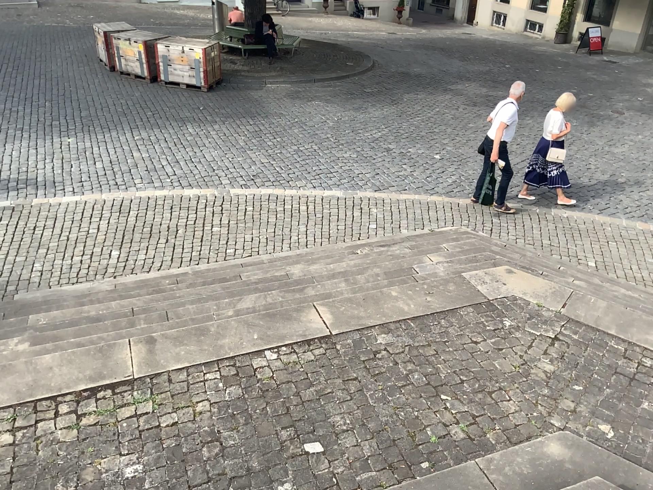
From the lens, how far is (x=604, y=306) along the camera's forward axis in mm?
3744

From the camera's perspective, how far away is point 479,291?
3.90 meters

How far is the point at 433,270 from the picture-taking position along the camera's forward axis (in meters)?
4.45

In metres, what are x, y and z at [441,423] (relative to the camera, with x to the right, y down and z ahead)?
(0.62, 0.92, 2.81)

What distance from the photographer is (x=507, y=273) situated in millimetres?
4129

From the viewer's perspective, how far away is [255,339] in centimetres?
335

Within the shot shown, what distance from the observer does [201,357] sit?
10.3 ft

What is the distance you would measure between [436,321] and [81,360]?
2196mm

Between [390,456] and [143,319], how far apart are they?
222 centimetres

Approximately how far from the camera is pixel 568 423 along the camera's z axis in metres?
2.81

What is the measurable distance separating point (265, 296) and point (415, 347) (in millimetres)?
1429

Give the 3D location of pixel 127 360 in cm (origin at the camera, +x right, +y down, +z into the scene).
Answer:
(-112, 66, 313)

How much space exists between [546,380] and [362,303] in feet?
4.12

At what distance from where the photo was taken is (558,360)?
3.26 meters

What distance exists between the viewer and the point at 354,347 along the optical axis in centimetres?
332

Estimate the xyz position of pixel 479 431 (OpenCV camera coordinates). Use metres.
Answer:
(0.81, 0.95, 2.77)
